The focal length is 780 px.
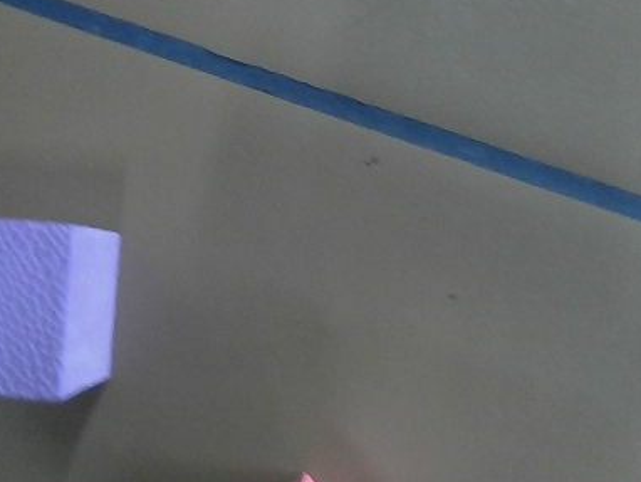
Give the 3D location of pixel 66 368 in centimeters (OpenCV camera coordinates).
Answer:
(-8.8, 4.4, 26.9)

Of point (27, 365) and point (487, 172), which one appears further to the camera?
point (487, 172)

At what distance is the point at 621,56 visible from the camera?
0.32 metres

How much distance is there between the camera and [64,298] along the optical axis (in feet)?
0.87

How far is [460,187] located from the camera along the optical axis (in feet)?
1.06

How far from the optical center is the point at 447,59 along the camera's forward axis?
32.5 cm

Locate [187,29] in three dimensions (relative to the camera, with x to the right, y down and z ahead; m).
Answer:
(-0.057, -0.090, 0.328)

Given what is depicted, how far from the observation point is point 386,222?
32.3 centimetres

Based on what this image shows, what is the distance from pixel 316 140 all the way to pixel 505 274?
0.10m

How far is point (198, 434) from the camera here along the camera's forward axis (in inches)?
12.66

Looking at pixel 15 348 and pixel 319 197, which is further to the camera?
pixel 319 197

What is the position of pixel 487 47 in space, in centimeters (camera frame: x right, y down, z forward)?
(7.0, -8.1, 32.5)

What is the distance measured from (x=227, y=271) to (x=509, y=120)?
13.3 cm

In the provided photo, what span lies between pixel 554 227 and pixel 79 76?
0.21 m

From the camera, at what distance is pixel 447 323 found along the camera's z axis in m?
0.32

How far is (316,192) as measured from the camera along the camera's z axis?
324 mm

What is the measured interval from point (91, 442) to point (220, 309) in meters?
0.08

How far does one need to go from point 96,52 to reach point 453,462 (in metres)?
0.23

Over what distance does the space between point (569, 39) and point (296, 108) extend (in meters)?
0.12

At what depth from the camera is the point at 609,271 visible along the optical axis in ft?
1.05
